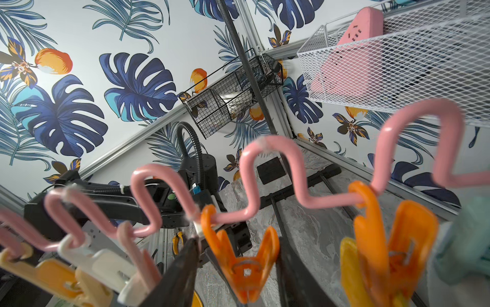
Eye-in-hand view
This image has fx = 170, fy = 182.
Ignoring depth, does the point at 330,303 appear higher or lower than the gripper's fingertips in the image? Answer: Lower
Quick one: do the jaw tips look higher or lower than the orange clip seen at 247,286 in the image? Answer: Higher
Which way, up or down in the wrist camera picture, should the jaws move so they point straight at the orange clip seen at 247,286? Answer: Down
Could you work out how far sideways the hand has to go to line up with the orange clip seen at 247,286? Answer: 0.5 cm right
